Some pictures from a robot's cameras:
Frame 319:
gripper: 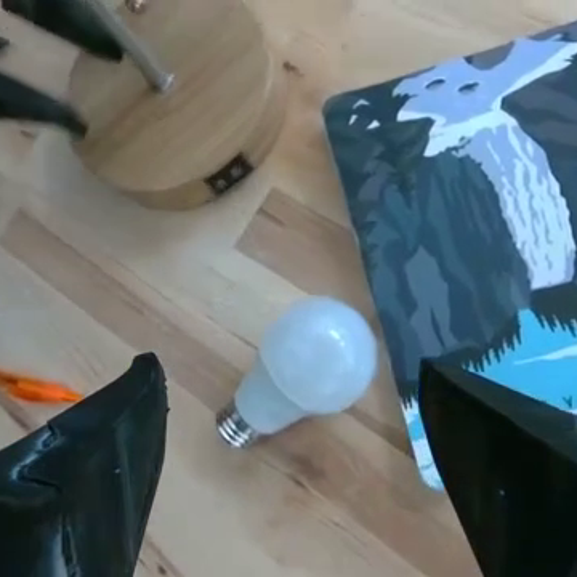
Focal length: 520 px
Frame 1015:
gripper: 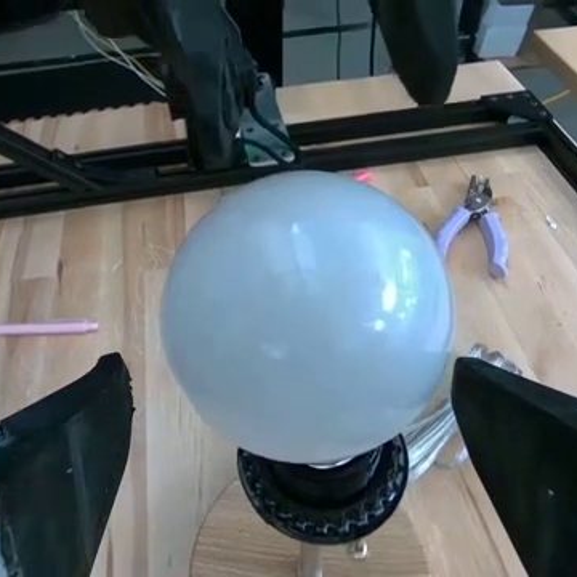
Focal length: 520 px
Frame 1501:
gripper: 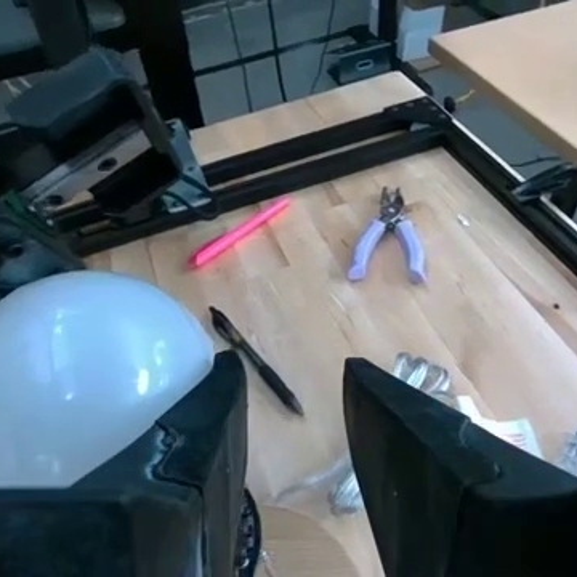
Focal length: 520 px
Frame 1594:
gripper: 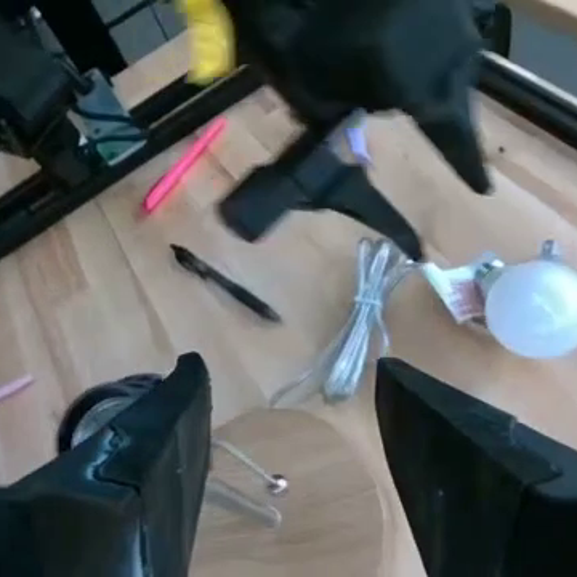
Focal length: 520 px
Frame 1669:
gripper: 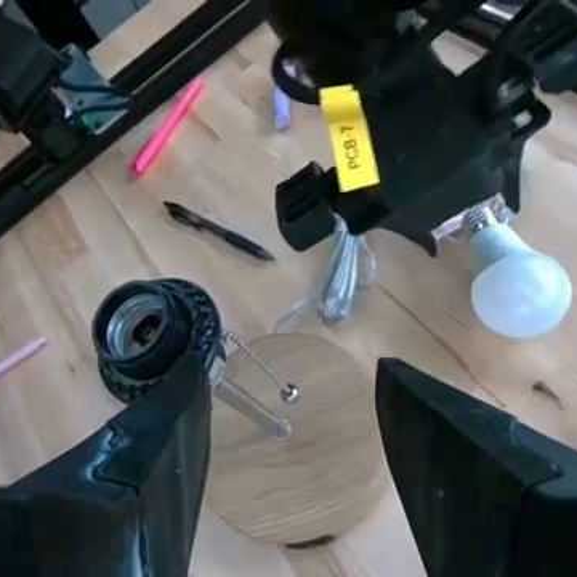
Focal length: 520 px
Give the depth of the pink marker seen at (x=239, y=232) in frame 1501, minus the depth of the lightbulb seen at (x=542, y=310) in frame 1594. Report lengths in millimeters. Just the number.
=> 191
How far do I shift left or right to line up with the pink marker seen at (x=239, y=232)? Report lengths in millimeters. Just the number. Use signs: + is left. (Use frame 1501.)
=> +18
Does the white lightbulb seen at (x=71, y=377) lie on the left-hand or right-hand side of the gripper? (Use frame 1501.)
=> left
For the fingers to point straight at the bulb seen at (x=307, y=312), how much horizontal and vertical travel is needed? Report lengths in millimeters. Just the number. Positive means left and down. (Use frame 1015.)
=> [+0, -20]
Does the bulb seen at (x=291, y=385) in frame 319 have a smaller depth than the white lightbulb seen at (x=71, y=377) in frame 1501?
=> No
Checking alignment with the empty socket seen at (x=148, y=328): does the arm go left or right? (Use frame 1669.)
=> left
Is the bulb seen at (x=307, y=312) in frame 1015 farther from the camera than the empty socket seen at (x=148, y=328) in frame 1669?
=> No
